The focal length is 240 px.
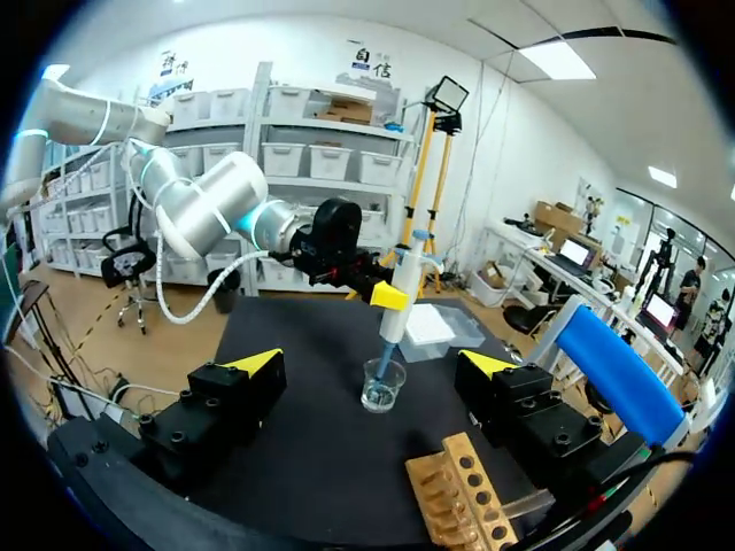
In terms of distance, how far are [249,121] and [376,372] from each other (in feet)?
5.448

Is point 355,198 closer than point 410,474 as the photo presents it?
No

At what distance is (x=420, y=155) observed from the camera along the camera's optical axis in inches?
61.24

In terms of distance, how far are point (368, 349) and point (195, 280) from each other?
1813 millimetres

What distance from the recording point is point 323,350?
0.481 meters

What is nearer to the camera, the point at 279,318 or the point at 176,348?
the point at 279,318

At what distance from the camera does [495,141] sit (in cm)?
220.4

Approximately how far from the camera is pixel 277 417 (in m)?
0.317

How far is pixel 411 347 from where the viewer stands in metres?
0.475

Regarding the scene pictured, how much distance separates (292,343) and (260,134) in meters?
1.487

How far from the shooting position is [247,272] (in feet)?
5.616

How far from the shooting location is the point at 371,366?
0.364 meters

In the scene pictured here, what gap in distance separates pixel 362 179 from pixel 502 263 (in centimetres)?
223.3

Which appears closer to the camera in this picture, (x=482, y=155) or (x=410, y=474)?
(x=410, y=474)

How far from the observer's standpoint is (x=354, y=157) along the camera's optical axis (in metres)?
1.865

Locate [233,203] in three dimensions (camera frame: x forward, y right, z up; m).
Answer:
(0.291, -0.193, 0.090)

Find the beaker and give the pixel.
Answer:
(381,389)

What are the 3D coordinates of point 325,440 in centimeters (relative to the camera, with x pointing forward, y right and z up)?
(30.0, -7.2, -26.5)
